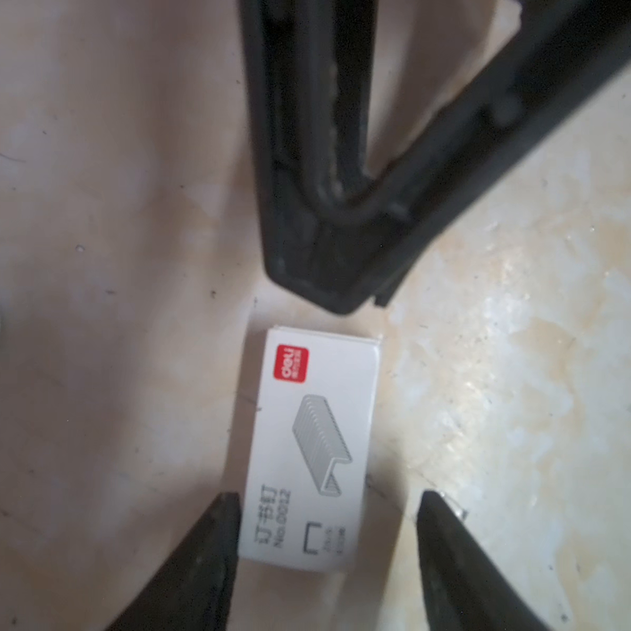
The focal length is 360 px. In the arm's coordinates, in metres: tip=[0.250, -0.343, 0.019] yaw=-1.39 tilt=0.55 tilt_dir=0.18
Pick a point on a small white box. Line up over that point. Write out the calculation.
Small white box: at (301, 524)
Spot straight below the gripper: (324, 517)
Offset right in the picture ≈ -0.006 m
Offset up in the picture ≈ -0.001 m
Picture right, in the arm's axes = (cos(yaw), sin(yaw)) = (cos(-1.39), sin(-1.39)) = (0.180, -0.984)
Picture up, in the arm's axes = (-sin(yaw), cos(yaw)) = (0.984, 0.180)
Move = offset right × picture right + offset up × picture up = -0.006 × (0.180, -0.984) + (-0.001) × (0.984, 0.180) = (-0.002, 0.006) m
New position = tip + move = (0.250, -0.343) + (-0.002, 0.006) = (0.248, -0.337) m
Length of the move = √((-0.002)² + 0.006²) = 0.006 m
Already lined up (within 0.02 m)? 0.006 < 0.02, so yes
